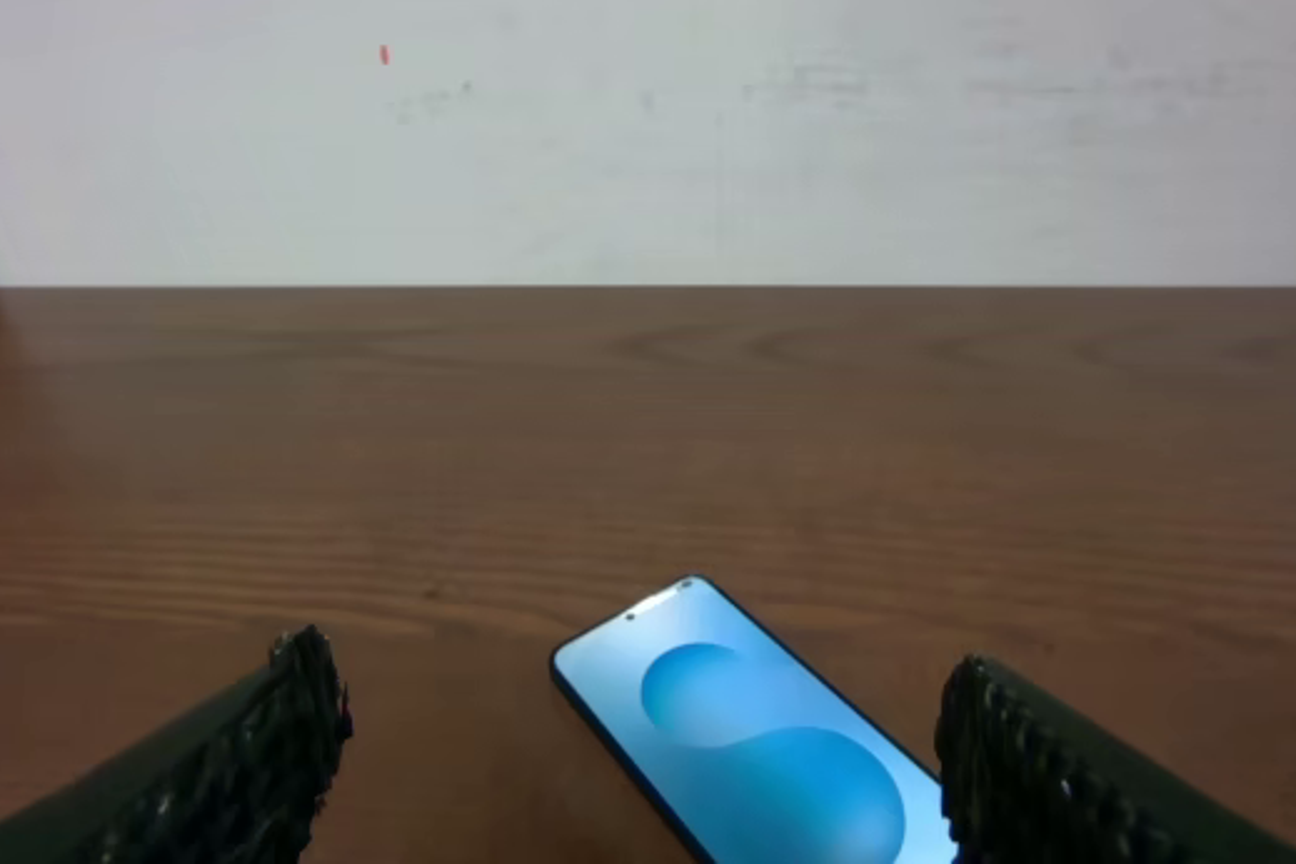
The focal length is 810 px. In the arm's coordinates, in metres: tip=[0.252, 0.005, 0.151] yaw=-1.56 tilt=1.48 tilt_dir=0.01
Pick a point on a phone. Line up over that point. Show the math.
Phone: at (770, 772)
Going straight down, the gripper lands: below the picture
Gap right in the picture ≈ 0.039 m
Gap up in the picture ≈ 0.100 m
Picture right, in the arm's axes = (cos(yaw), sin(yaw)) = (cos(-1.56), sin(-1.56)) = (0.011, -1.000)
Picture up, in the arm's axes = (-sin(yaw), cos(yaw)) = (1.000, 0.011)
Move = gap right × picture right + gap up × picture up = 0.039 × (0.011, -1.000) + 0.100 × (1.000, 0.011) = (0.100, -0.038) m
New position = tip + move = (0.252, 0.005) + (0.100, -0.038) = (0.352, -0.033) m
Length of the move = √(0.100² + (-0.038)²) = 0.107 m
Lined up already (within 0.02 m)? 0.107 ≥ 0.02, so no
